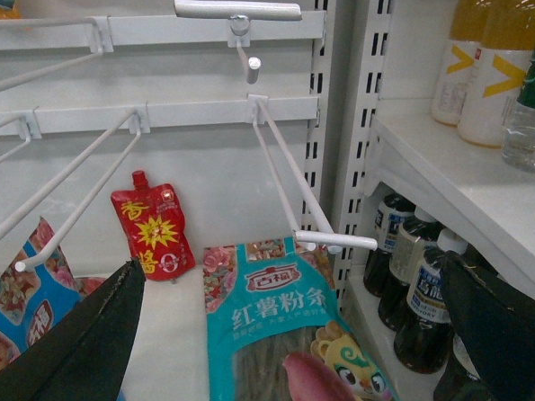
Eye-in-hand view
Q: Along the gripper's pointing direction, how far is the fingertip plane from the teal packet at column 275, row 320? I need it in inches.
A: 8.8 in
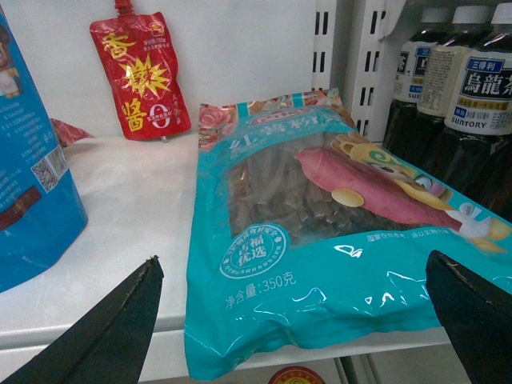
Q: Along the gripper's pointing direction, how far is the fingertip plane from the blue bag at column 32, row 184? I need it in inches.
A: 4.4 in
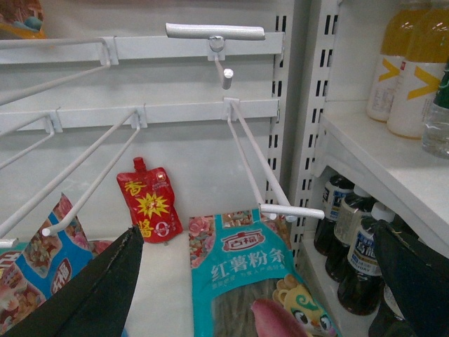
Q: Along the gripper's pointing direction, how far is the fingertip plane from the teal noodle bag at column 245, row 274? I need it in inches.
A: 8.8 in
